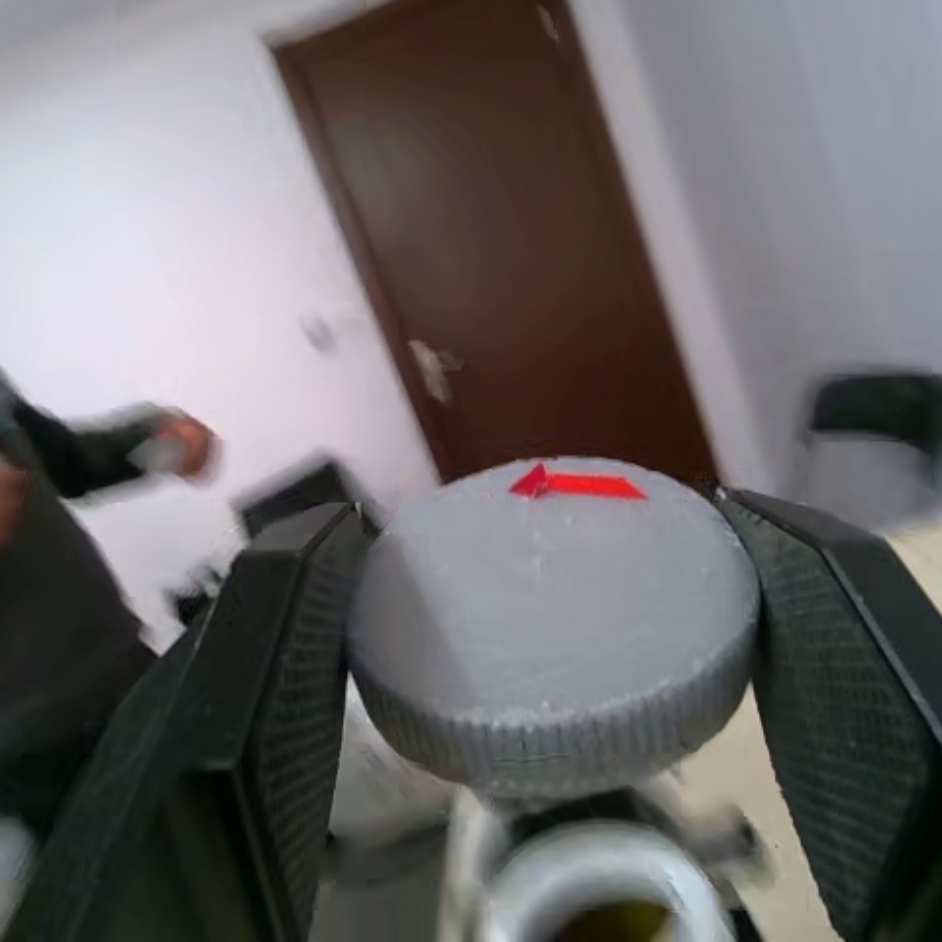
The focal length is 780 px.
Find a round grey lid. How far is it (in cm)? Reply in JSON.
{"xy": [554, 607], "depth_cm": 8.7}
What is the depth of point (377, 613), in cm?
9.1
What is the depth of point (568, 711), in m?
0.07
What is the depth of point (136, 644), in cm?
93.5
